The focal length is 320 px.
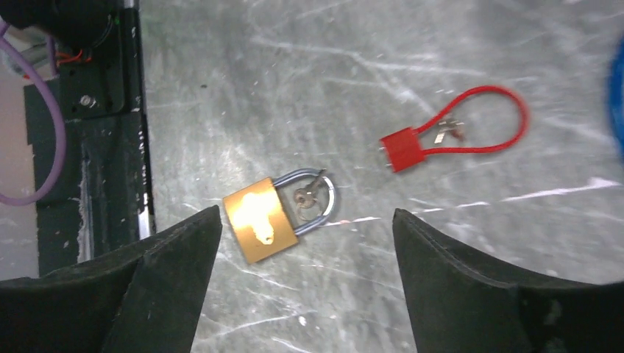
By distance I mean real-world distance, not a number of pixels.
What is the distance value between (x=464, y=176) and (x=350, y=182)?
106 millimetres

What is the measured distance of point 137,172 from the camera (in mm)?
323

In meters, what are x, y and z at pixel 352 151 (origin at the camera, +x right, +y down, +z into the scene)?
(0.034, -0.023, 0.307)

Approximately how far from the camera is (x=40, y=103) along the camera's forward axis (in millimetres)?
336

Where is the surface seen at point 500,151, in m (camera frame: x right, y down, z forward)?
(0.169, -0.022, 0.295)

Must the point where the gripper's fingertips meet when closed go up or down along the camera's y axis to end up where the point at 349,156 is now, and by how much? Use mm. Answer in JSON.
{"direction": "up", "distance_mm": 37}

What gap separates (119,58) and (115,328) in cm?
33.8

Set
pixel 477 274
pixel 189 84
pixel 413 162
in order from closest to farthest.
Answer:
pixel 477 274
pixel 413 162
pixel 189 84

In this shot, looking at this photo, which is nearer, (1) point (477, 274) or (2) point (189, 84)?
(1) point (477, 274)

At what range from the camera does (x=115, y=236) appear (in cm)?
31.8

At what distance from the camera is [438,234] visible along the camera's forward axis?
10.6 cm

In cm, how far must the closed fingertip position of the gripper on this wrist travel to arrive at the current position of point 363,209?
15.9

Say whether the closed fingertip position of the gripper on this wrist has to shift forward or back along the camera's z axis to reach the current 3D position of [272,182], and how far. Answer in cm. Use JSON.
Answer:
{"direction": "forward", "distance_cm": 15.0}

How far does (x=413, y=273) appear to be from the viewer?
0.376ft

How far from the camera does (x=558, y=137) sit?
0.29 meters

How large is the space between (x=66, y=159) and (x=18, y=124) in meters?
0.07

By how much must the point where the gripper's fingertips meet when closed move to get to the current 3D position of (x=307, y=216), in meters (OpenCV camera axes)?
(-0.004, 0.021, 0.156)

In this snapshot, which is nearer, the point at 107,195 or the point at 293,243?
the point at 293,243

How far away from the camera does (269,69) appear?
1.059ft

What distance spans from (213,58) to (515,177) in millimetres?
317

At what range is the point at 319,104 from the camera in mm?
314

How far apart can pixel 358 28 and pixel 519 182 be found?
0.21m

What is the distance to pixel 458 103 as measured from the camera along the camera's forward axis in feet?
0.99

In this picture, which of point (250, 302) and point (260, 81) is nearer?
point (250, 302)

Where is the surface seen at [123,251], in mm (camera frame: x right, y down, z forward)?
(-56, 22, 92)

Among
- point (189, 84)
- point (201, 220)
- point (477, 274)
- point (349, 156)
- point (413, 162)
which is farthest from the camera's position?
point (189, 84)

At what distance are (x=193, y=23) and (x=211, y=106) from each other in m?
0.09
